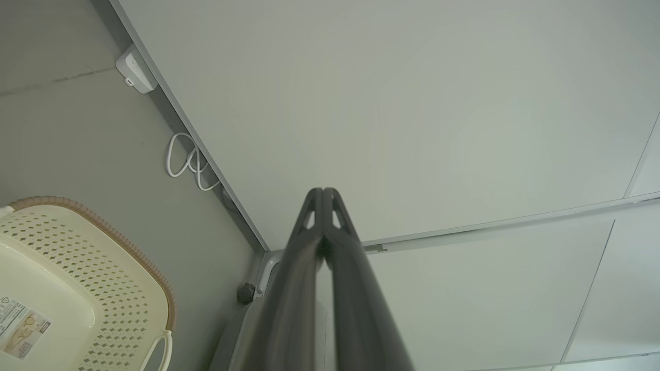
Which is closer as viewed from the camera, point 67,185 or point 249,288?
point 67,185

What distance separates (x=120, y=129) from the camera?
554mm

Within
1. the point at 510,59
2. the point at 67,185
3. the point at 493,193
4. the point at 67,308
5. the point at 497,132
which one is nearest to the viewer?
the point at 67,308

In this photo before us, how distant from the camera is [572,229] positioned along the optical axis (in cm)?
78.1

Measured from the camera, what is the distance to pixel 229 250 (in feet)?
2.752

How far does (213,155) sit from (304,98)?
32.3 centimetres

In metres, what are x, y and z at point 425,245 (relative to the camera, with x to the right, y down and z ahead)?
(0.339, 0.242, 0.889)

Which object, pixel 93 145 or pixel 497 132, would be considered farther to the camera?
pixel 497 132

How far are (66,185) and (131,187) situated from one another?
125 millimetres

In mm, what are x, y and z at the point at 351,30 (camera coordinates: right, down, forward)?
(47, -312, 530)

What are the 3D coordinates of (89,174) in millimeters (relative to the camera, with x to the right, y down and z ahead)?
(-470, -6, 473)

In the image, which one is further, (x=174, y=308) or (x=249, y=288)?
(x=249, y=288)

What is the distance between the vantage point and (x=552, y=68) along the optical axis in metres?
0.543

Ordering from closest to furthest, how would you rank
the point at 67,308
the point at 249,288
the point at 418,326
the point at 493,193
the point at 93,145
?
the point at 67,308, the point at 93,145, the point at 493,193, the point at 249,288, the point at 418,326

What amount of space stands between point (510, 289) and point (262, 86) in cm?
115.7

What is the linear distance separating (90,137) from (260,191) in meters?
0.422

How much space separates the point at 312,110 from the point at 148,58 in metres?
0.406

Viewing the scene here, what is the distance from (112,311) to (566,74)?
1.036 meters

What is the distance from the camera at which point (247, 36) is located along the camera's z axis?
1.793 ft

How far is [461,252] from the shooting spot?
88.3 cm

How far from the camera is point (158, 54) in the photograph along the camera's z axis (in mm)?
575

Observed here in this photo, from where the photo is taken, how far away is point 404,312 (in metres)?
1.116

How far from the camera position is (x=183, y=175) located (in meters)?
0.710
